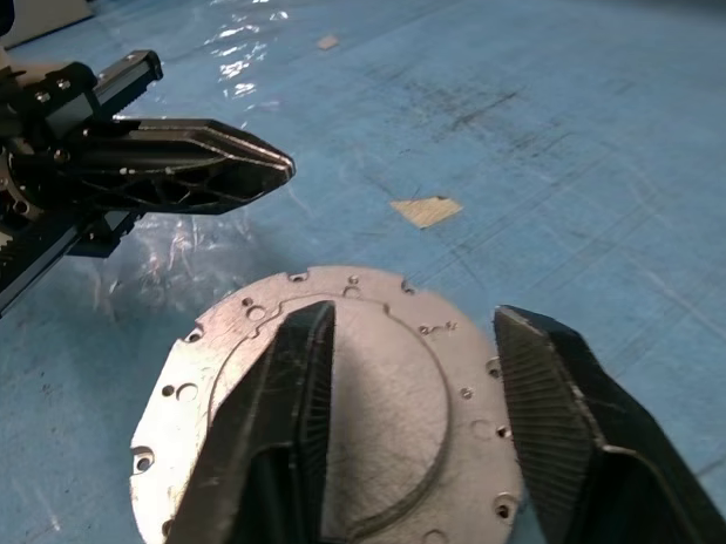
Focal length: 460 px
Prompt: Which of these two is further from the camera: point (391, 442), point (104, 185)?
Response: point (104, 185)

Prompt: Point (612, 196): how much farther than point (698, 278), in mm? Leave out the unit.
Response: 39

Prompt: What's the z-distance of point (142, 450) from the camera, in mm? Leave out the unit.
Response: 107

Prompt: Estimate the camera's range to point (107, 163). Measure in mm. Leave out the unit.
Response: 147

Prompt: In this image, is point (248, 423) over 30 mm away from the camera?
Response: yes

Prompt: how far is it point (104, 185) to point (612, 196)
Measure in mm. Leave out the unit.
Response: 213

